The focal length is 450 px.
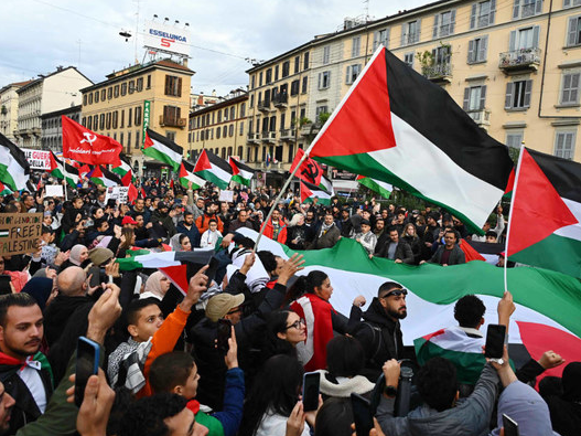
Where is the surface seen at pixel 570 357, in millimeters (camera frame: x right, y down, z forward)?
(2413, 1196, 3777)

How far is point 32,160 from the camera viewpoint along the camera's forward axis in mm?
20726

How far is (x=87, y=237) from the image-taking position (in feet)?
25.7

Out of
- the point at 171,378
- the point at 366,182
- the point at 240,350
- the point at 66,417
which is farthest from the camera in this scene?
the point at 366,182

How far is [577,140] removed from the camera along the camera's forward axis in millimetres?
24547

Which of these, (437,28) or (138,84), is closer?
(437,28)

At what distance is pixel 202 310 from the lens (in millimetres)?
3997

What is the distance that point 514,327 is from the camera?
4208mm

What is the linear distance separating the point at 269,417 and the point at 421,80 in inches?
124

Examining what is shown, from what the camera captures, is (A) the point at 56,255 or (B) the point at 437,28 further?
(B) the point at 437,28

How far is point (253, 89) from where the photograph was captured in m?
52.8

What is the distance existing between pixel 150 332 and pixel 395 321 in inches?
77.9

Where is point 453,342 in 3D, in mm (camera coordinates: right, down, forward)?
(1193, 910, 3231)

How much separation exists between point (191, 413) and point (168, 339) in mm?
752

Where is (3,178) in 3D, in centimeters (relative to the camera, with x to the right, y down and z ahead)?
(-573, -80, 914)

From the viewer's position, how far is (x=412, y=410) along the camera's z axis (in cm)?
252

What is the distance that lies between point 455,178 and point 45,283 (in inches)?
145

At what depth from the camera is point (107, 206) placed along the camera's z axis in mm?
11926

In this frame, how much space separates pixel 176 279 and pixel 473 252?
4.80m

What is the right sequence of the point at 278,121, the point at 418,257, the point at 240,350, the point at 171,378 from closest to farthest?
the point at 171,378 < the point at 240,350 < the point at 418,257 < the point at 278,121

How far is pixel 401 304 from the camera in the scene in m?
3.67

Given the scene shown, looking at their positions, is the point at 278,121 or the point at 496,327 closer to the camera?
the point at 496,327

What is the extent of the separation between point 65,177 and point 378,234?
32.6 feet
